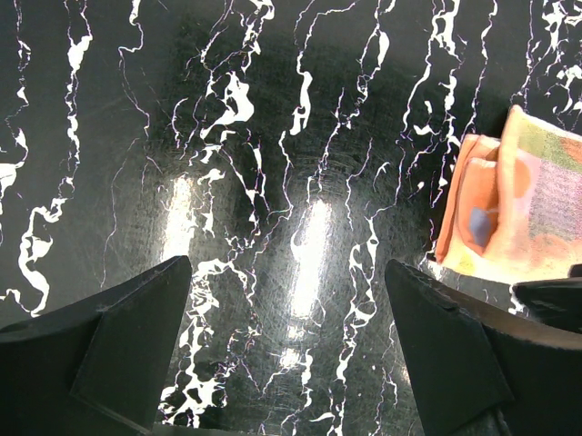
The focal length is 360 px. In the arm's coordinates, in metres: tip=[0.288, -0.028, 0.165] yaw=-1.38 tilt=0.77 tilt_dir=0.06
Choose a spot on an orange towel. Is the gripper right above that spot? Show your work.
Orange towel: pixel (518, 209)
Where the gripper would land: (266, 224)
Error right in the image ≈ 0.210 m
Error up in the image ≈ 0.016 m
Image right, in the arm's axes = (cos(yaw), sin(yaw)) = (cos(-1.38), sin(-1.38)) = (0.190, -0.982)
Image up, in the arm's axes = (-sin(yaw), cos(yaw)) = (0.982, 0.190)
Move = error right × image right + error up × image up = 0.210 × (0.190, -0.982) + 0.016 × (0.982, 0.190) = (0.056, -0.203) m
Target = tip + move = (0.288, -0.028) + (0.056, -0.203) = (0.344, -0.231) m
Distance to move = √(0.056² + (-0.203)²) = 0.211 m
Lined up (within 0.02 m)? 0.211 ≥ 0.02, so no
